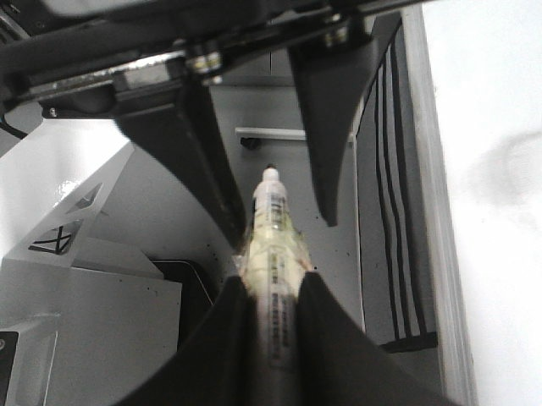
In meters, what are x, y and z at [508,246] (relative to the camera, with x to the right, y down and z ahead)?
(0.150, 0.034, 0.268)

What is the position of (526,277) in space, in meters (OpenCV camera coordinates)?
(0.153, 0.050, 0.255)

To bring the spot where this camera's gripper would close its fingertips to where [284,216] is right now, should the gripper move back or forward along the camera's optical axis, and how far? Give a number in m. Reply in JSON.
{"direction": "forward", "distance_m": 0.022}

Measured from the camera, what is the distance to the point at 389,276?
52.3cm

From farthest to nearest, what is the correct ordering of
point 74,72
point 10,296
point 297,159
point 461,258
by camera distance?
point 297,159
point 10,296
point 461,258
point 74,72

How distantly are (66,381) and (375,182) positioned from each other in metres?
0.49

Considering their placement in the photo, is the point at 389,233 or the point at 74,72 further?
the point at 389,233

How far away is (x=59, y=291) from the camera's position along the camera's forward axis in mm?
526

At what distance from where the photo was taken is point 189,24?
11.6cm

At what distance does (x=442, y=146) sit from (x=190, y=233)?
0.95 m

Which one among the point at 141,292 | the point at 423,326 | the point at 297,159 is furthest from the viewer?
the point at 297,159

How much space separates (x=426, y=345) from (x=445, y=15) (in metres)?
0.31

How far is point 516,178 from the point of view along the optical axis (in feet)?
0.90

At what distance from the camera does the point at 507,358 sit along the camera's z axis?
251 mm

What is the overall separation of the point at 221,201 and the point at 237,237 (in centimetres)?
1.7

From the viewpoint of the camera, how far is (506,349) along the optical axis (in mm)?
253

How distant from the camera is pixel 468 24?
1.103ft

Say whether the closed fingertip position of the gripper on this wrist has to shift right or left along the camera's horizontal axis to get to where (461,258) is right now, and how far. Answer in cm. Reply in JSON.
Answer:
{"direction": "right", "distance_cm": 13.0}

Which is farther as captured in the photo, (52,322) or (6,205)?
(52,322)

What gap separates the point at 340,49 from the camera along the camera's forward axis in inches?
4.65

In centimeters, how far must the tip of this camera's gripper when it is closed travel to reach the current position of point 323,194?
4.9

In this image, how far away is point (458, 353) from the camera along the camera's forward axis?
0.896 feet

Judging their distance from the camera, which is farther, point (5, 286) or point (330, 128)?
point (5, 286)

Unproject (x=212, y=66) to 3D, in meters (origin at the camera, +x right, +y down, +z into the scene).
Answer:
(-0.019, -0.039, 0.126)

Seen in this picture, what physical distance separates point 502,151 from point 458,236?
0.214 ft

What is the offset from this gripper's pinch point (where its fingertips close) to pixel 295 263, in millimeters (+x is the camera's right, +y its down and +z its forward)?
(5, -11, 6)

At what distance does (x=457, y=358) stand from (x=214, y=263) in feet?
3.06
